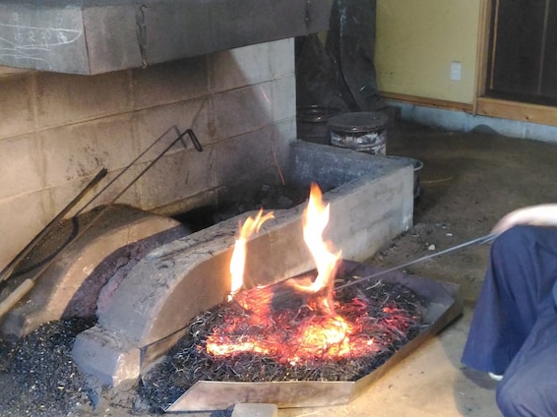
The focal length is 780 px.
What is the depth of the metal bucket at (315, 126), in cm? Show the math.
Edge pixels: (297, 112), (339, 112)
Real size ≈ 27.8 cm
Size in the image = 339 − 297 = 42 px
Distance = focal length × real size ÷ size in the image = 780 × 27.8 ÷ 42 = 516.3 cm
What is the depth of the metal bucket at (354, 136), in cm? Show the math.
Edge pixels: (328, 133), (387, 133)
Real size ≈ 32.7 cm
Size in the image = 387 − 328 = 59 px
Distance = focal length × real size ÷ size in the image = 780 × 32.7 ÷ 59 = 432.3 cm
